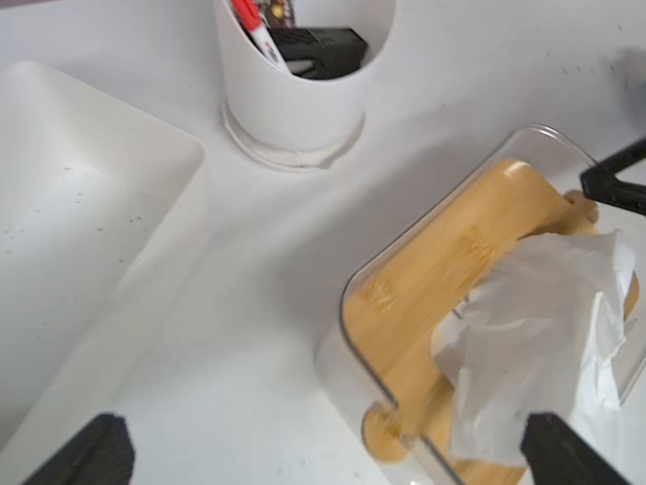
### Could you work out how far sideways the hand has to go to line up with the bamboo plate at (419,271), in cm? Reply in plain English.
To be in line with the bamboo plate at (419,271), the fingertips should slide 4.7 cm right.

### How far is the bamboo plate at (419,271) in front of your fingers, counting only the gripper's forward direction, in cm? Reply in plain English.
Projected onto the approach axis, the distance from the fingertips to the bamboo plate at (419,271) comes to 12.8 cm.

